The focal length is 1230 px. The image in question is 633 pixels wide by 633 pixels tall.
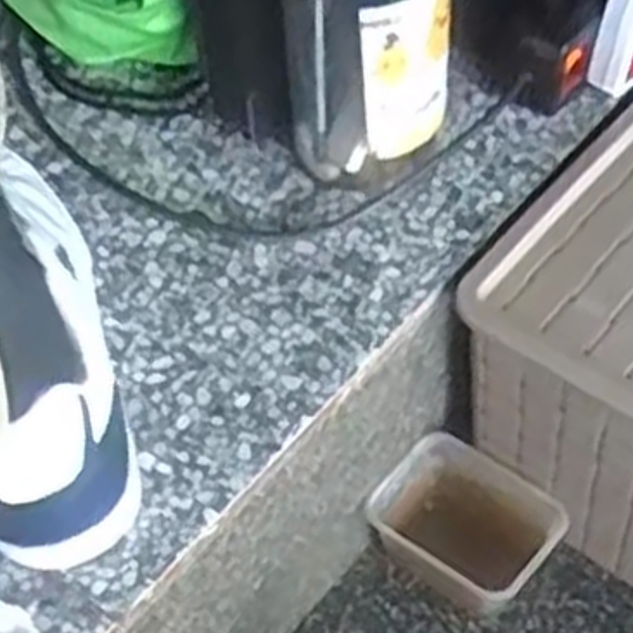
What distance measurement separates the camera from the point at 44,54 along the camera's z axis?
2.696 feet

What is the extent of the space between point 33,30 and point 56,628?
1.369ft

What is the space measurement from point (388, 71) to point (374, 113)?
0.029 m

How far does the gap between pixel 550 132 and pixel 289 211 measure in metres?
0.166

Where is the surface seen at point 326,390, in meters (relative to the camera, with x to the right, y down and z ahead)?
(0.005, 0.038, 0.637)

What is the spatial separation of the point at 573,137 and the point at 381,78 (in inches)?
6.00

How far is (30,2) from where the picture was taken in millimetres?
794

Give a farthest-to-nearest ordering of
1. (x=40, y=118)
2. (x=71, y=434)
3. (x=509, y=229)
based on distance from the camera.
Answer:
1. (x=40, y=118)
2. (x=509, y=229)
3. (x=71, y=434)

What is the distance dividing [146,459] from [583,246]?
27.3 cm

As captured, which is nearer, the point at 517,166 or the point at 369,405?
the point at 369,405

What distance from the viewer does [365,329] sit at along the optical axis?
0.662 metres

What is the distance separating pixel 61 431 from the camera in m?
0.523

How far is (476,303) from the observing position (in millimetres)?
669

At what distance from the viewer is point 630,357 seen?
650 mm

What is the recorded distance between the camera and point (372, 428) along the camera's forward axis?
27.22 inches

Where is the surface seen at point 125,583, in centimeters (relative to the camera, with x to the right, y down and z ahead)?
(-9.0, 12.5, 56.9)

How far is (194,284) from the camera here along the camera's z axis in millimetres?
691

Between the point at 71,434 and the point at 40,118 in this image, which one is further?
the point at 40,118

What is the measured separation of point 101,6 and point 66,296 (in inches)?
8.41

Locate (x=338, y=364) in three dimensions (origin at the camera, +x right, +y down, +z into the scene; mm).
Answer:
(11, 25, 646)

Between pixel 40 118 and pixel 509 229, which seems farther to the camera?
pixel 40 118

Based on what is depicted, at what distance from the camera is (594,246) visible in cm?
70.0

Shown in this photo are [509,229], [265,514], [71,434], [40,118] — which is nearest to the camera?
[71,434]
